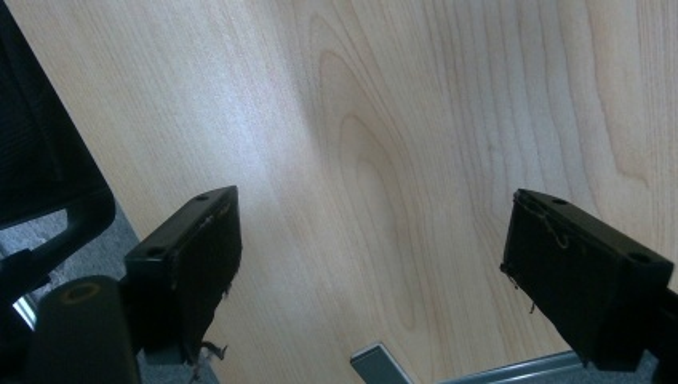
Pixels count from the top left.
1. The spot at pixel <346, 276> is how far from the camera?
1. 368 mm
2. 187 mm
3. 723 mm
2
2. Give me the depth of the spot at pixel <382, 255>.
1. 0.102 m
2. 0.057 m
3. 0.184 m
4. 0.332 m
3
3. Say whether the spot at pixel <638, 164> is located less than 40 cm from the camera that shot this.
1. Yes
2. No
1
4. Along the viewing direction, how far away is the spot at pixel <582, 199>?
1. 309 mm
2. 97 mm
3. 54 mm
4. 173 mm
4
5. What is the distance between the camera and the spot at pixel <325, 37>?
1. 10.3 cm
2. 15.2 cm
2
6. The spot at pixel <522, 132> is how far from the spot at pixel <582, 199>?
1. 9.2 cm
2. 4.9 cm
2
